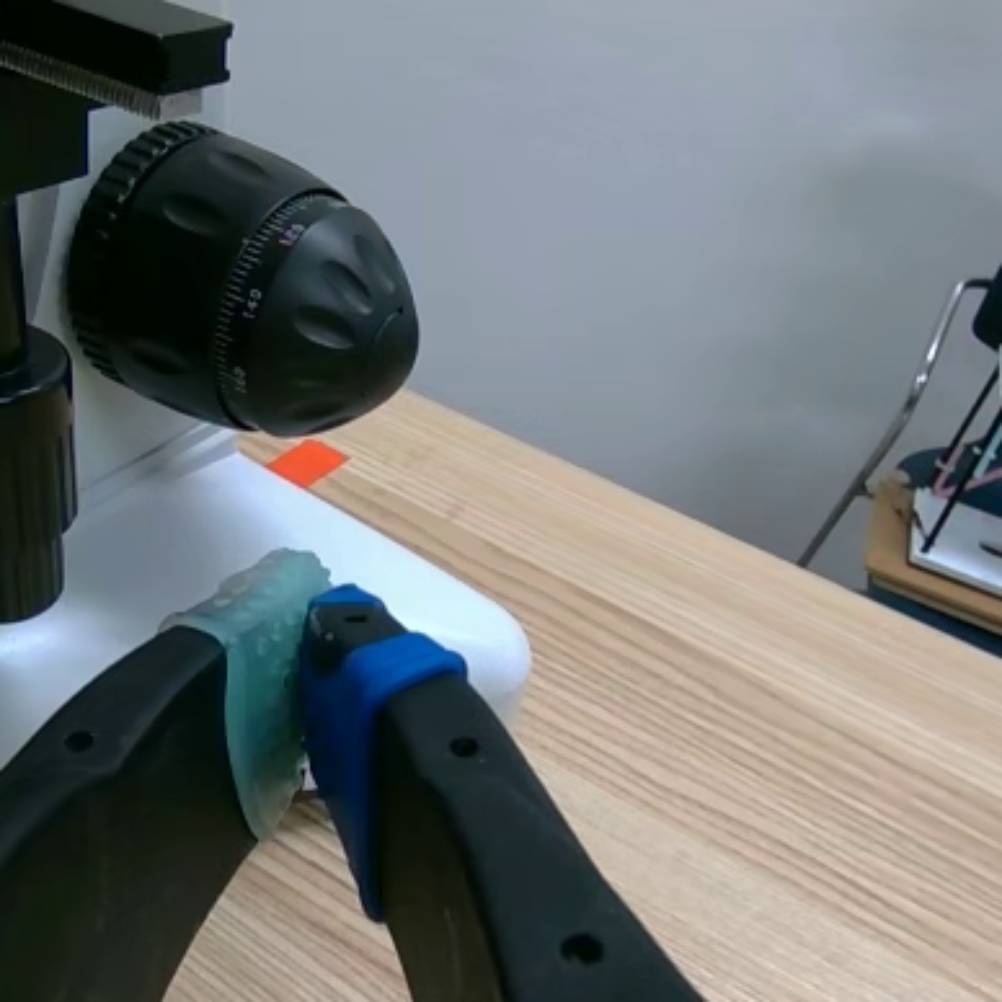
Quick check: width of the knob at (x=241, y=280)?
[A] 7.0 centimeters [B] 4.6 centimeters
[A] 7.0 centimeters
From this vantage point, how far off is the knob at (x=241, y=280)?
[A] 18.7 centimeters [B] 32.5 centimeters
[A] 18.7 centimeters
